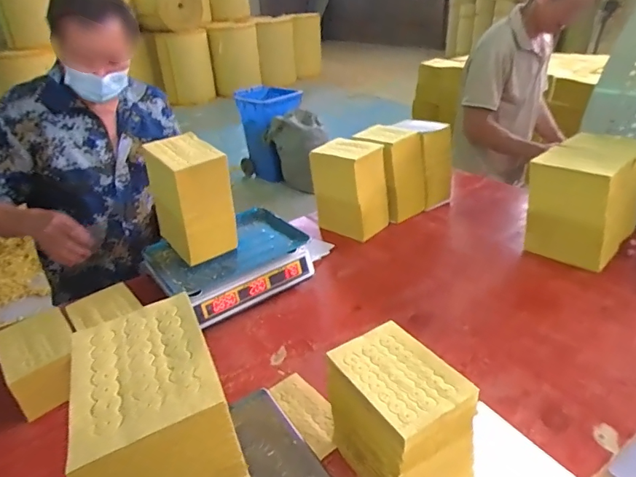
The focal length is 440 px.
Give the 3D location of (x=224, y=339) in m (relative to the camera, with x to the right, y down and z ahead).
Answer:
(-0.182, 0.193, 0.836)

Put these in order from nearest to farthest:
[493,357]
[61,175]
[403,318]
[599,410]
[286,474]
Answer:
[286,474], [599,410], [493,357], [403,318], [61,175]

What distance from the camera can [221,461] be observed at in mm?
356

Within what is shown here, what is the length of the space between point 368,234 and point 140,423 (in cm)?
86.5

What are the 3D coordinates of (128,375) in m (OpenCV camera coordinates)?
(-0.164, 0.118, 0.372)

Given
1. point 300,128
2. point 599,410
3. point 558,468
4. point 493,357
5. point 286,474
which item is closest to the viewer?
point 286,474

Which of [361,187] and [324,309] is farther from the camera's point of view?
[361,187]

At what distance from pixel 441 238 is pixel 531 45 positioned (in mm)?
807

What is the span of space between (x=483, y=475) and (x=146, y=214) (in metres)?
0.900

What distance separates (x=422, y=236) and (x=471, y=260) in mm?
150

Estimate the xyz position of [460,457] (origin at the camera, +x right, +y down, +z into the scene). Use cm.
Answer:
(17.5, 27.1, 56.0)

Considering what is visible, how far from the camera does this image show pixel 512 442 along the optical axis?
0.645 m

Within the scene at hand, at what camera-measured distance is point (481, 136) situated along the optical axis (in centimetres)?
153.7

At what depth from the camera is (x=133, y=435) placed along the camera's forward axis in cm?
31.6

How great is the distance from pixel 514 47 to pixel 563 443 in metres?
1.246

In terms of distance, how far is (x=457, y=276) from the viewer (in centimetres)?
97.5

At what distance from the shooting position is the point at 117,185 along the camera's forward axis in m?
1.036

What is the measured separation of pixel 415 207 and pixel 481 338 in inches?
19.42

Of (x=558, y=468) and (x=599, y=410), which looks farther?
(x=599, y=410)

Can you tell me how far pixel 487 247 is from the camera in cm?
109.2

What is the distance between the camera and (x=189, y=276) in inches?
34.16

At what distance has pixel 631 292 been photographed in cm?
90.4

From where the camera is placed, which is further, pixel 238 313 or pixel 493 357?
pixel 238 313
